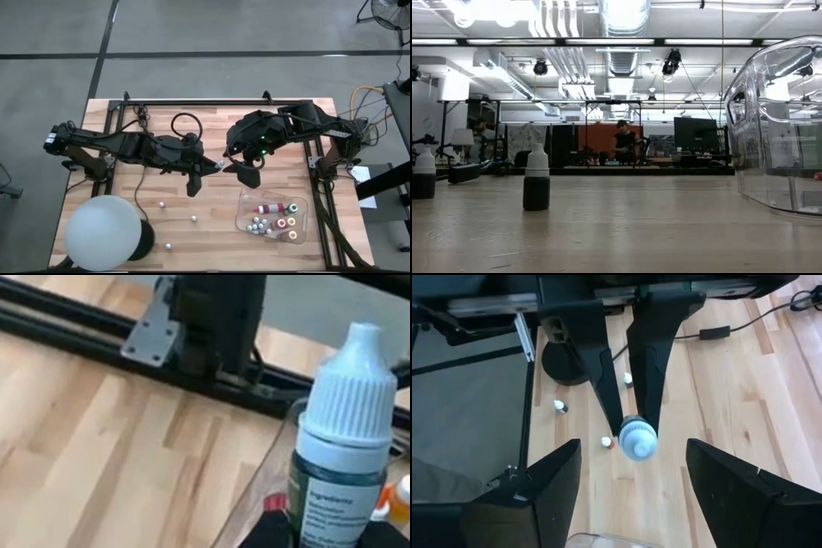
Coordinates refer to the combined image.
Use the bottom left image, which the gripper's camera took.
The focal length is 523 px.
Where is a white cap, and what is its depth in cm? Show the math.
Pixel: (341, 458)
Edge pixels: (311, 394), (392, 401)
Size in pixels = sqrt((392 - 311)^2 + (401 - 394)^2) = 81 px
Actual size ≈ 1.4 cm
Depth = focal length * actual size / size in pixels = 523 * 1.4 / 81 = 9.0 cm
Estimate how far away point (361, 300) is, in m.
2.47
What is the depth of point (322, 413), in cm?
8.9
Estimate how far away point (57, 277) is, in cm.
67.7
